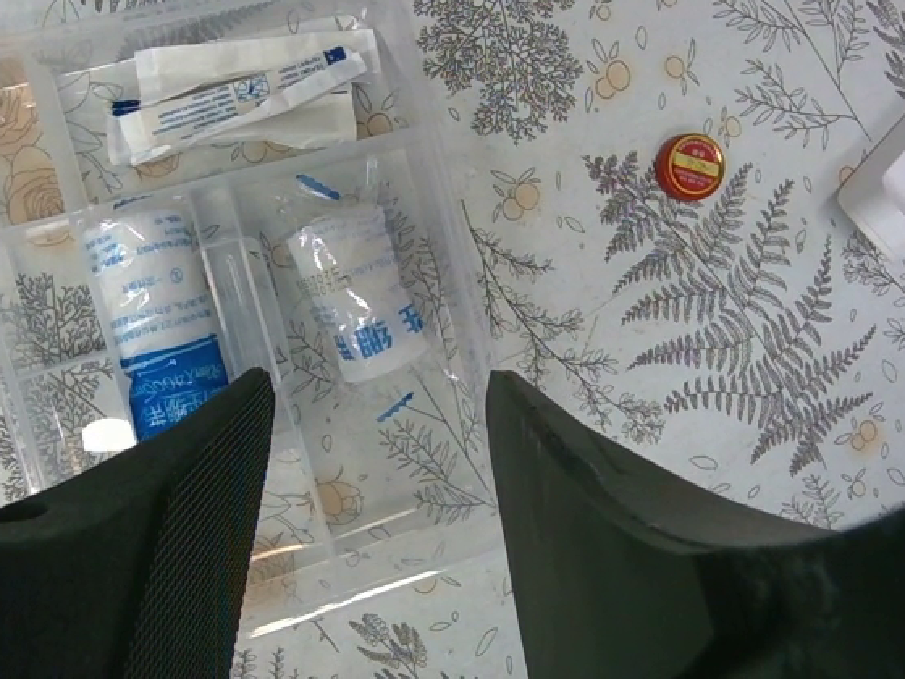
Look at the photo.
**Question:** Report the distance the small red cap lies ahead of the fingertips along the gripper's heading. Give it in inches. Leave out the unit.
**Answer:** 5.2

**Question:** What lateral correction lines the TCP up with the small red cap (inches)?
**Answer:** right 4.7

